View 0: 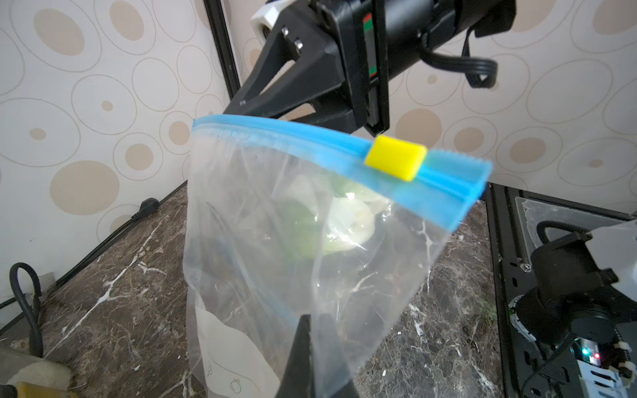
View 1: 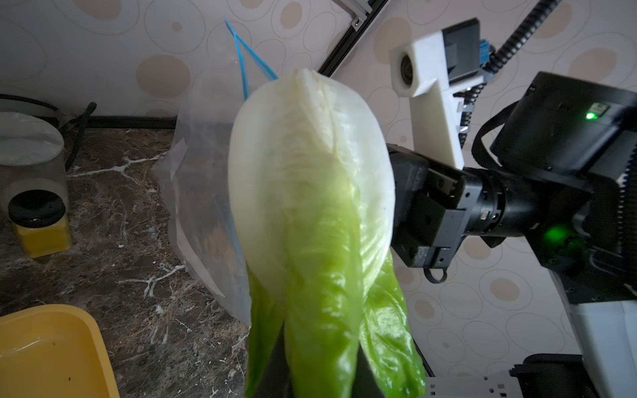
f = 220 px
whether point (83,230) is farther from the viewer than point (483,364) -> no
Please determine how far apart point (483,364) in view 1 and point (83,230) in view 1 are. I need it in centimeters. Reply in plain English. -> approx 98.3 centimetres
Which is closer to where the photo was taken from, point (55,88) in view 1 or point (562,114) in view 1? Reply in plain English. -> Pretty sure it's point (562,114) in view 1.
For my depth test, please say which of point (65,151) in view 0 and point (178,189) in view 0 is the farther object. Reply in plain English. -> I think point (178,189) in view 0.
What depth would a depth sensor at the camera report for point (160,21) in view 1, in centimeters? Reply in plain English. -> Roughly 40.3 centimetres.
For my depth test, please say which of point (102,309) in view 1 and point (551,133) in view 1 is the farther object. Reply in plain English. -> point (102,309) in view 1
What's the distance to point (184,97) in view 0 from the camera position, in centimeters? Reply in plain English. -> 57.6 centimetres or so.
